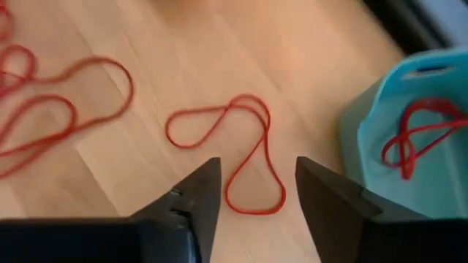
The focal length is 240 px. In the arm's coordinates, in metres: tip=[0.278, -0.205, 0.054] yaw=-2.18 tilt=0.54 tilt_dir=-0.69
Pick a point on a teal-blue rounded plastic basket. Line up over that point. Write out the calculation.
Teal-blue rounded plastic basket: pixel (380, 125)
Going straight down, the gripper lands at: (243, 172)
Error right in the image ≈ 0.102 m
Error up in the image ≈ 0.034 m
Image right, in the arm's axes = (cos(yaw), sin(yaw)) = (cos(-2.18), sin(-2.18)) = (-0.572, -0.820)
Image up, in the arm's axes = (-sin(yaw), cos(yaw)) = (0.820, -0.572)
Move = error right × image right + error up × image up = 0.102 × (-0.572, -0.820) + 0.034 × (0.820, -0.572) = (-0.030, -0.103) m
Target = tip + move = (0.278, -0.205) + (-0.030, -0.103) = (0.248, -0.308) m
Distance to move = √((-0.030)² + (-0.103)²) = 0.107 m
Lined up before moving (within 0.02 m)? 0.107 ≥ 0.02, so no
